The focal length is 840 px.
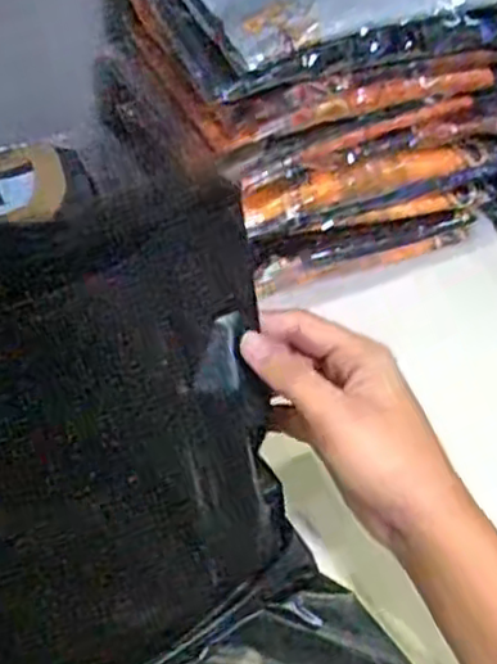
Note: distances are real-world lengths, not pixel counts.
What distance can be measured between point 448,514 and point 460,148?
0.349 meters

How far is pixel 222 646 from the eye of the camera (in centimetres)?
47.3

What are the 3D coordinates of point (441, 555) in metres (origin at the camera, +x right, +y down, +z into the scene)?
(0.092, 0.107, 0.395)

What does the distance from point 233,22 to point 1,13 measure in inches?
9.52

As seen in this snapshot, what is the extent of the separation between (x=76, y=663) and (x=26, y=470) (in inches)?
4.30

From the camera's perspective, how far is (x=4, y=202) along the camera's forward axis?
0.622m

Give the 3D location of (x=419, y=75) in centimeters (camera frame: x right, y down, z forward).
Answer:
(11.5, -17.2, 57.8)

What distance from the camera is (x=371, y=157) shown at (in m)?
0.613

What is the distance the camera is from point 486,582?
389 millimetres

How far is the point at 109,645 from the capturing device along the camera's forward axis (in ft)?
1.485

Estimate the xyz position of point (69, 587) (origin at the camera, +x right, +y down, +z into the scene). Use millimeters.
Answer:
(-99, 142, 456)

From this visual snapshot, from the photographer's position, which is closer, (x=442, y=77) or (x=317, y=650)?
(x=317, y=650)

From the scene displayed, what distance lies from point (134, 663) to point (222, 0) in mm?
406

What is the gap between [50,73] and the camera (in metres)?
0.691

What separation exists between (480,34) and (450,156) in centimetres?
10.6

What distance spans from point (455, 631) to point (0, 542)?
24.5cm

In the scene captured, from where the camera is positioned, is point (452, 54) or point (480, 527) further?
point (452, 54)

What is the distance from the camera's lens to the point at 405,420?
0.417m

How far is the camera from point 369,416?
1.345 ft

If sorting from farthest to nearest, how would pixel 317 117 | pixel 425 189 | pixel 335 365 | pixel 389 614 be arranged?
pixel 425 189
pixel 317 117
pixel 389 614
pixel 335 365

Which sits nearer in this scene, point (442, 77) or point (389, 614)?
point (389, 614)

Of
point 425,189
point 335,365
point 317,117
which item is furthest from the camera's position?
point 425,189

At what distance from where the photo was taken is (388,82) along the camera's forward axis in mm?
572
